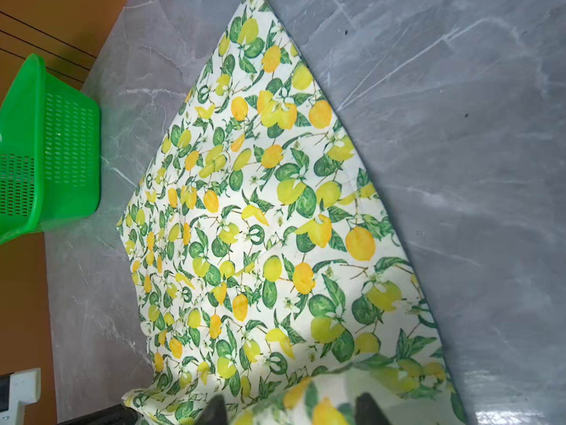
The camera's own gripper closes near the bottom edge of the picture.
1. distance camera the cloth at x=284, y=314
Roughly is fine. Use a full sentence.
The cloth lies at roughly 246 millimeters from the camera.
2. Looking at the image, how far left or right of the fingertips is the cloth? Roughly is fine. Use a full sentence.
Centering the tool tip on the cloth calls for a sideways translation of 3 millimeters to the left.
